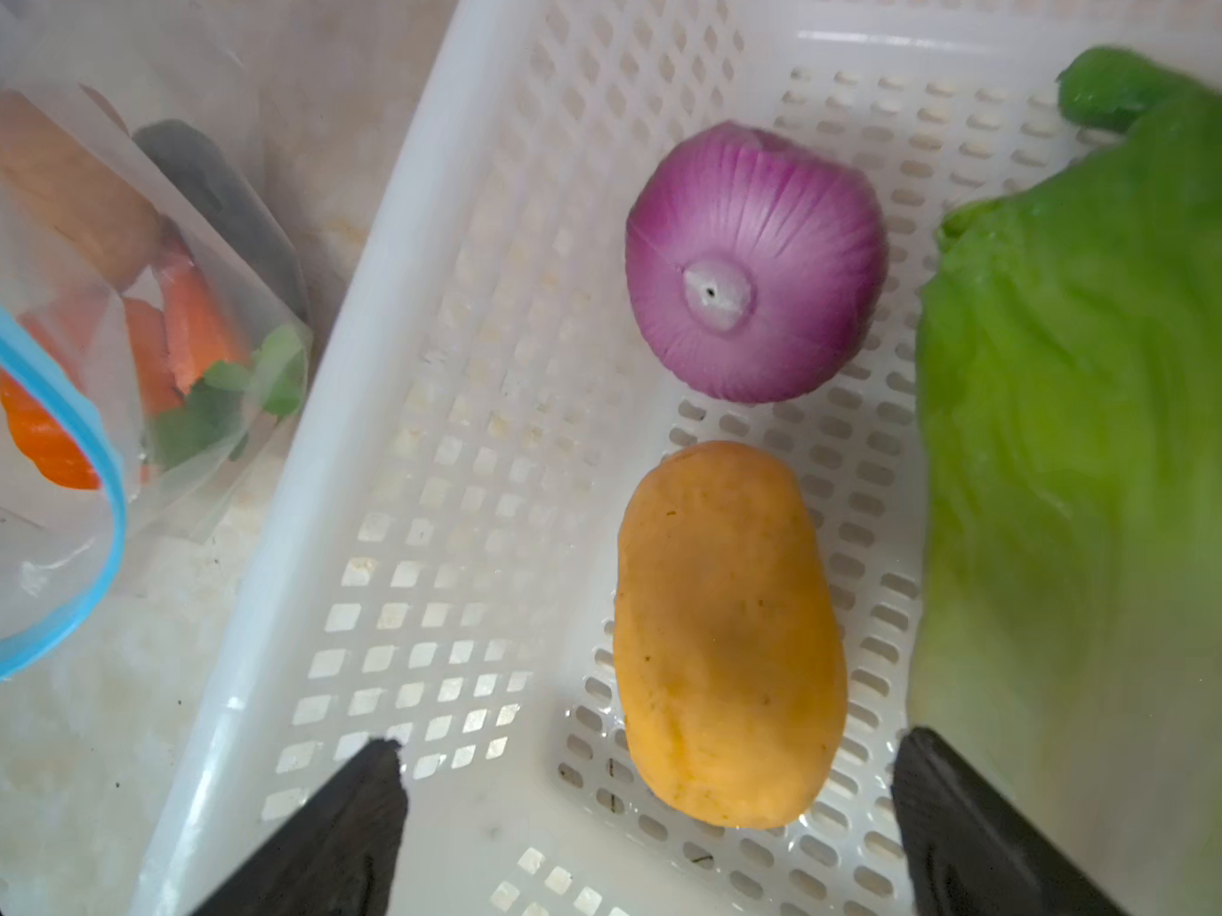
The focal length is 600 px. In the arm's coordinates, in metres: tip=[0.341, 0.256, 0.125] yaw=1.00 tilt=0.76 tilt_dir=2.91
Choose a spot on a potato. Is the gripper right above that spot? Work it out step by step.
Potato: at (728, 645)
Where the gripper would land: (703, 709)
Error right in the picture: about 0.007 m
Error up in the picture: about 0.014 m
Picture right, in the arm's axes = (cos(yaw), sin(yaw)) = (cos(1.00), sin(1.00)) = (0.540, 0.841)
Picture up, in the arm's axes = (-sin(yaw), cos(yaw)) = (-0.841, 0.540)
Move = error right * picture right + error up * picture up = 0.007 * (0.540, 0.841) + 0.014 * (-0.841, 0.540) = (-0.008, 0.013) m
Goal = tip + move = (0.341, 0.256) + (-0.008, 0.013) = (0.333, 0.269) m
Distance to move = sqrt((-0.008)^2 + 0.013^2) = 0.015 m
Lined up (within 0.02 m)? 0.015 < 0.02, so yes
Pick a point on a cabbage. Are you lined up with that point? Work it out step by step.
Cabbage: at (1220, 648)
Where the gripper would land: (703, 709)
Error right in the picture: about 0.085 m
Error up in the picture: about 0.017 m
Picture right, in the arm's axes = (cos(yaw), sin(yaw)) = (cos(1.00), sin(1.00)) = (0.540, 0.841)
Picture up, in the arm's axes = (-sin(yaw), cos(yaw)) = (-0.841, 0.540)
Move = error right * picture right + error up * picture up = 0.085 * (0.540, 0.841) + 0.017 * (-0.841, 0.540) = (0.032, 0.081) m
Goal = tip + move = (0.341, 0.256) + (0.032, 0.081) = (0.373, 0.337) m
Distance to move = sqrt(0.032^2 + 0.081^2) = 0.087 m
Lined up (within 0.02 m)? 0.087 >= 0.02, so no
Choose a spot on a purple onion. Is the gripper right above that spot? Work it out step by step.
Purple onion: at (758, 222)
Where the gripper would land: (703, 709)
Error right in the picture: about 0.020 m
Error up in the picture: about 0.106 m
Picture right, in the arm's axes = (cos(yaw), sin(yaw)) = (cos(1.00), sin(1.00)) = (0.540, 0.841)
Picture up, in the arm's axes = (-sin(yaw), cos(yaw)) = (-0.841, 0.540)
Move = error right * picture right + error up * picture up = 0.020 * (0.540, 0.841) + 0.106 * (-0.841, 0.540) = (-0.078, 0.074) m
Goal = tip + move = (0.341, 0.256) + (-0.078, 0.074) = (0.263, 0.330) m
Distance to move = sqrt((-0.078)^2 + 0.074^2) = 0.108 m
Lined up (within 0.02 m)? 0.108 >= 0.02, so no
